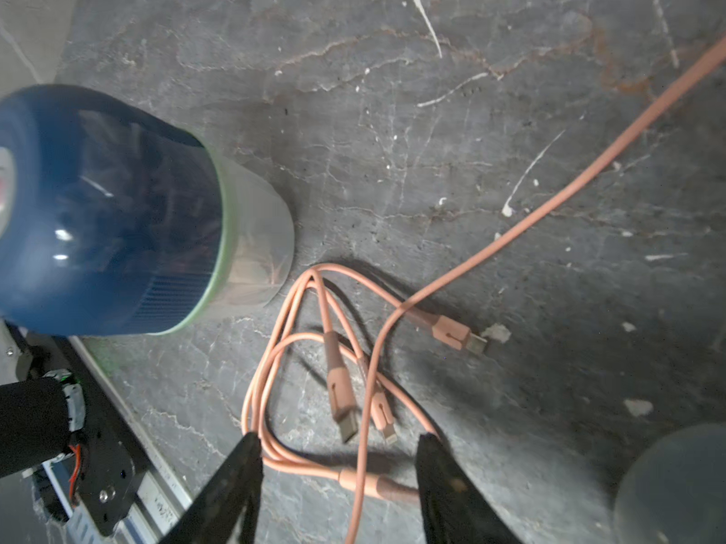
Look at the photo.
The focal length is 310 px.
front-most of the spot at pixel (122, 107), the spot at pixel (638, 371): the spot at pixel (122, 107)
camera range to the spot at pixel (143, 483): 21.6 cm
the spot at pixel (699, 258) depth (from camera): 11.7 cm
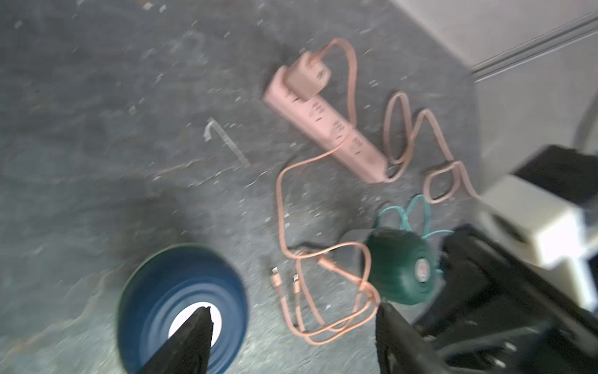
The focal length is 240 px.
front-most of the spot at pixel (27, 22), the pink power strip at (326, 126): the spot at pixel (27, 22)
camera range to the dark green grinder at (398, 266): 28.5 cm
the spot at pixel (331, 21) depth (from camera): 41.3 cm
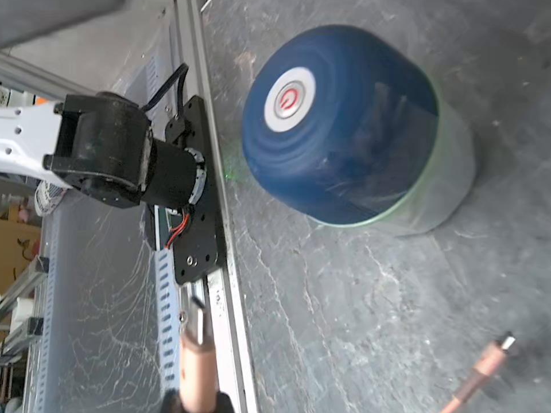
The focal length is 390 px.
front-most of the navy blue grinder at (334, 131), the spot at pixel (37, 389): the navy blue grinder at (334, 131)
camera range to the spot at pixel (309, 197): 18.5 cm
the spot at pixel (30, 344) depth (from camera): 66.1 cm
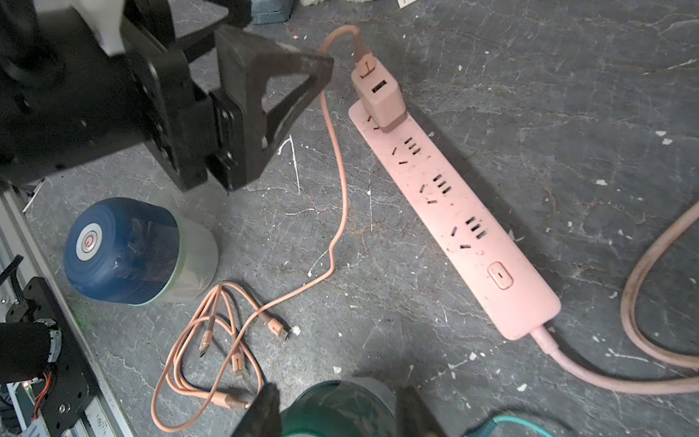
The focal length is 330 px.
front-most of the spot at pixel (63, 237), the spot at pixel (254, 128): the spot at pixel (254, 128)
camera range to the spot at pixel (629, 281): 23.7 cm
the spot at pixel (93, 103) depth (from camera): 12.5 cm
